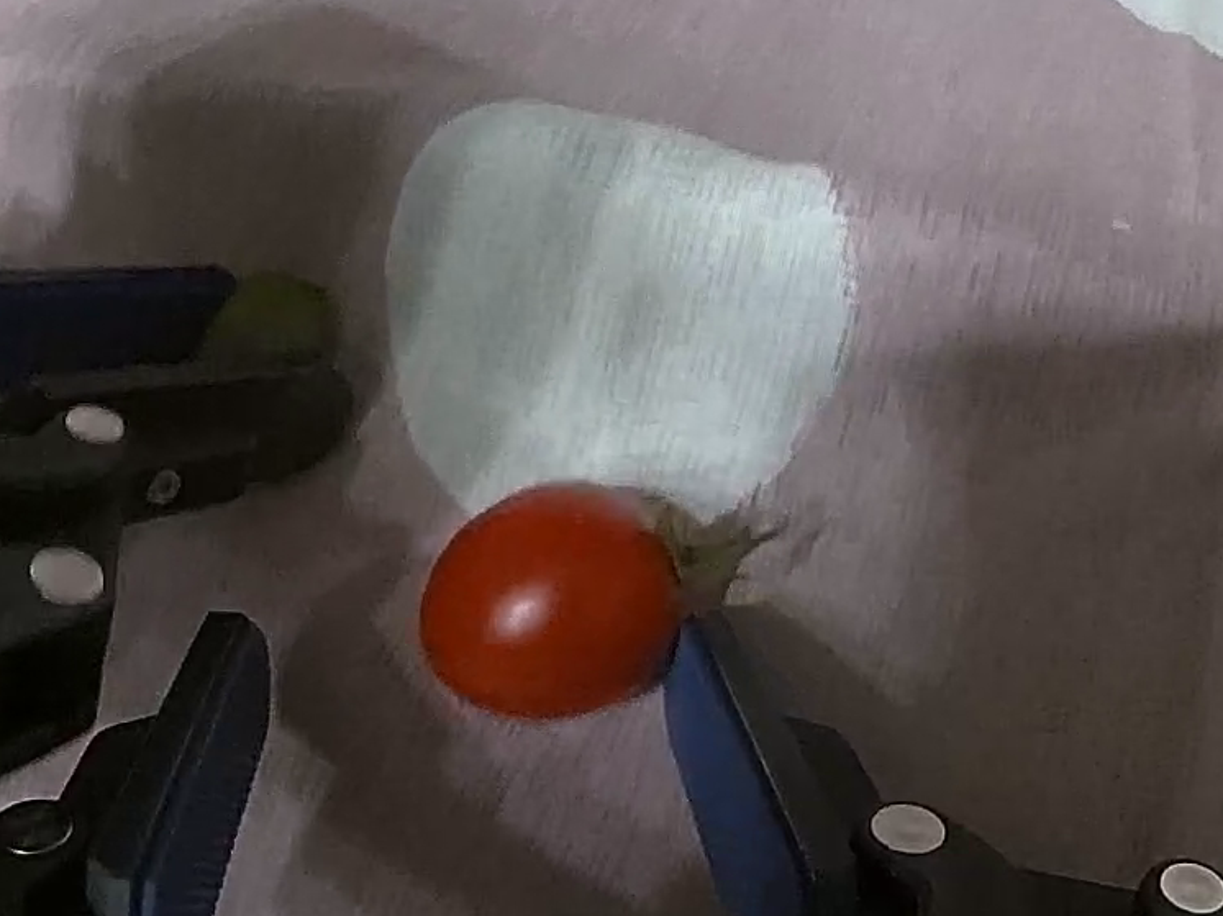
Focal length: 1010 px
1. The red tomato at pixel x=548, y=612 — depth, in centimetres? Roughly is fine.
11 centimetres, roughly.
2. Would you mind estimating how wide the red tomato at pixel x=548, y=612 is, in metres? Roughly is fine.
It measures about 0.03 metres.
